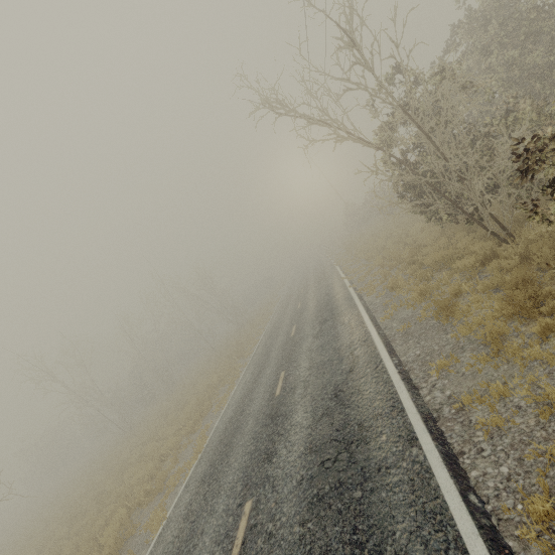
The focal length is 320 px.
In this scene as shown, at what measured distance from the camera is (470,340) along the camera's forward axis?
646 centimetres

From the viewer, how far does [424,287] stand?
9.68 m

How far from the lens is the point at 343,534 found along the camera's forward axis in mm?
4361

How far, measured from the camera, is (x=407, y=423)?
17.8 feet

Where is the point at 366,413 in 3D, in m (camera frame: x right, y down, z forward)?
(1.71, 2.63, 6.39)

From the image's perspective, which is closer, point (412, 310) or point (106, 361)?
point (412, 310)

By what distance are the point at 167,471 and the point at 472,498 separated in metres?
11.9

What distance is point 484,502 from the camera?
375cm

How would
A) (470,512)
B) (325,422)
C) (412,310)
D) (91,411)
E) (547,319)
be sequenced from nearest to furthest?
(470,512), (547,319), (325,422), (412,310), (91,411)

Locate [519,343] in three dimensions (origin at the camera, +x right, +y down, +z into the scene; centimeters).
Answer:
(388, 106, 539)

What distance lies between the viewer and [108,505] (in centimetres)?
1371

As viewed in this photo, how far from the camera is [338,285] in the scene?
1934 cm

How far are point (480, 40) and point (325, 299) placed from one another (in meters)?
13.1

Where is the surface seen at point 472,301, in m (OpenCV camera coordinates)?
(4.38, 0.53, 7.47)

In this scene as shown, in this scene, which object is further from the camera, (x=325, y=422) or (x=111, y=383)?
(x=111, y=383)

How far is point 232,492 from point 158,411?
23.7 meters

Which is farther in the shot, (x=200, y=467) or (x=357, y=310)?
(x=357, y=310)

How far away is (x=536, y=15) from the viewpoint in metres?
10.1

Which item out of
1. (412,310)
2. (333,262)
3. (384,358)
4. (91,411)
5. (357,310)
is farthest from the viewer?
(91,411)

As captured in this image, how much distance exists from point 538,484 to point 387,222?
25.6 metres
